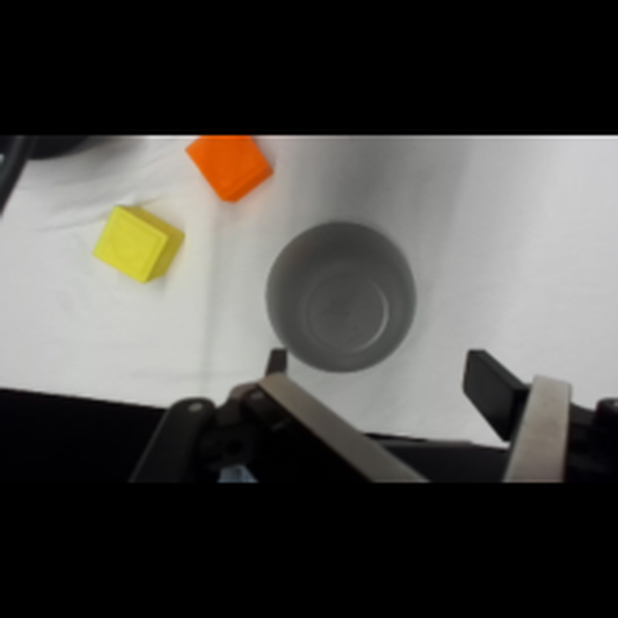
1. Which way would you flick the yellow cube at pixel x=136, y=244, left or right from the camera's view, to shrink its gap to the orange cube at pixel x=230, y=166?
Right.
2. Is the yellow cube at pixel x=136, y=244 closer to the image's left edge than to its right edge?
Yes.
